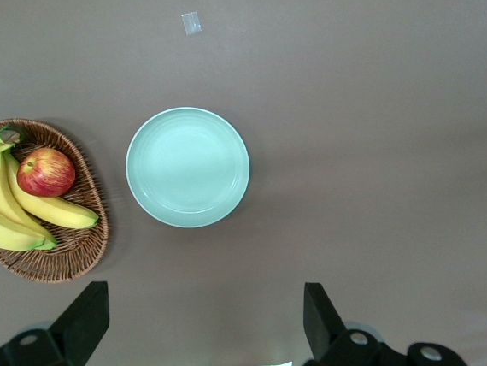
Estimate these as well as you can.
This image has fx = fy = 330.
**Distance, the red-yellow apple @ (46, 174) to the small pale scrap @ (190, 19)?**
I get 314 mm.

